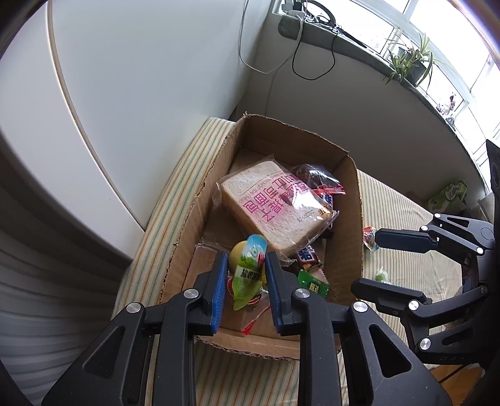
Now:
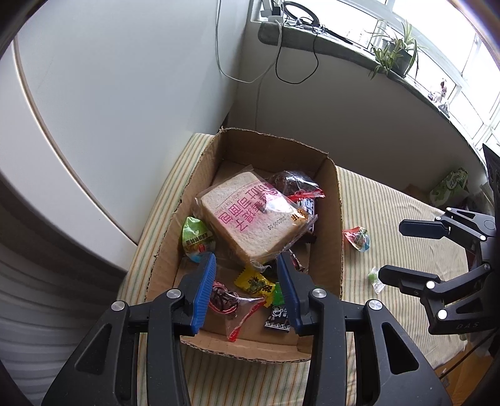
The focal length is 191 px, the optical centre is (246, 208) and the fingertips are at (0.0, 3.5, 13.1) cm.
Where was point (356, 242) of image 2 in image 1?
[368, 241]
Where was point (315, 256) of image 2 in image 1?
[331, 253]
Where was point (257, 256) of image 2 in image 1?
[283, 249]
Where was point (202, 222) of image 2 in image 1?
[222, 209]
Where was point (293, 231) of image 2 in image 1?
[318, 225]
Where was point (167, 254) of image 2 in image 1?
[186, 242]
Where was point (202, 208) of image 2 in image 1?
[223, 194]
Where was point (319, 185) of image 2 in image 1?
[340, 181]
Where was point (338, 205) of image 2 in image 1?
[358, 204]
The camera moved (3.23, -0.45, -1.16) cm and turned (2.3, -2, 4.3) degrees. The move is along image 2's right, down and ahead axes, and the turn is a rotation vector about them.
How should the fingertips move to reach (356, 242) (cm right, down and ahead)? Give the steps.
In image 1: (368, 241)
Lens distortion: too large to triangulate
Depth ≈ 23.9 cm
Right of the camera ≈ 15.8 cm
Down from the camera ≈ 4.9 cm
Offset = (right, down, depth) − fingertips = (15.8, 4.9, 23.9) − (0.0, 3.5, 13.1) = (15.8, 1.4, 10.8) cm
If I closed now, would that point be between the fingertips? no
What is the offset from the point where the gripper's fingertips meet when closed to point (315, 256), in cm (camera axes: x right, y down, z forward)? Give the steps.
In image 1: (331, 253)
Lens distortion: too large to triangulate
Depth ≈ 22.3 cm
Right of the camera ≈ 8.6 cm
Down from the camera ≈ 6.1 cm
Offset = (right, down, depth) − fingertips = (8.6, 6.1, 22.3) − (0.0, 3.5, 13.1) = (8.6, 2.6, 9.2) cm
If I closed now, would that point be between the fingertips? no
